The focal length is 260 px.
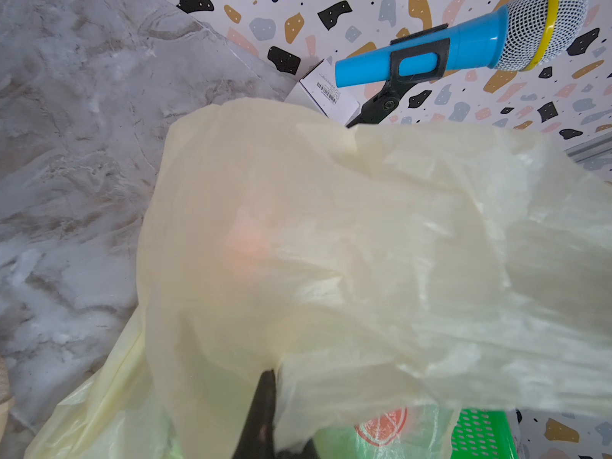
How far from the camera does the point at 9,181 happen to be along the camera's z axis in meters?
0.196

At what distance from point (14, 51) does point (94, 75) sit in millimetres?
62

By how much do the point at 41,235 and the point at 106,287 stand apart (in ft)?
0.217

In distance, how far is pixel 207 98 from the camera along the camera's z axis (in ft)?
1.113

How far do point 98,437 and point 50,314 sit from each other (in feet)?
0.332

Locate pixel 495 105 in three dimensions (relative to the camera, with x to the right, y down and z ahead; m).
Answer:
(0.367, -0.226, 0.558)

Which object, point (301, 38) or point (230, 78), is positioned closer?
point (230, 78)

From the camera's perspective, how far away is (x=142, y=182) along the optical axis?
26.0cm

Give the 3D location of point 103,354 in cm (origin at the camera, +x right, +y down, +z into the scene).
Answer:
(-17.8, 10.3, 20.3)

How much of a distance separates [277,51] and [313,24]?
6.7 centimetres

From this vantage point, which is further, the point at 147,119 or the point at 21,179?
the point at 147,119

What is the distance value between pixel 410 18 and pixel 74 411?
58.5 cm

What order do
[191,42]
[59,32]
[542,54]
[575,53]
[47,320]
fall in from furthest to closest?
[575,53] → [191,42] → [59,32] → [542,54] → [47,320]

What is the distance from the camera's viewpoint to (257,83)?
0.402m

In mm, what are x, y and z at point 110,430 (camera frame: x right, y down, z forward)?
(-157, 151, 184)

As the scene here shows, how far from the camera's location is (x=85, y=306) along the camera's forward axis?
0.672 feet

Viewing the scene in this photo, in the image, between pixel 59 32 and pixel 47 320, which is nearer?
pixel 47 320

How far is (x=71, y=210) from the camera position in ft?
0.711

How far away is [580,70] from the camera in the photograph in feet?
1.649

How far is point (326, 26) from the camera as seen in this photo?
1.344ft

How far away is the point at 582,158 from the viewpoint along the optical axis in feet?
2.195

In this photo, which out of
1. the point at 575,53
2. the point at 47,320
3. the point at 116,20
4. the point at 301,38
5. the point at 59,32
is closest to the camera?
the point at 47,320

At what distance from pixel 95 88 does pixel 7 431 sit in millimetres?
297
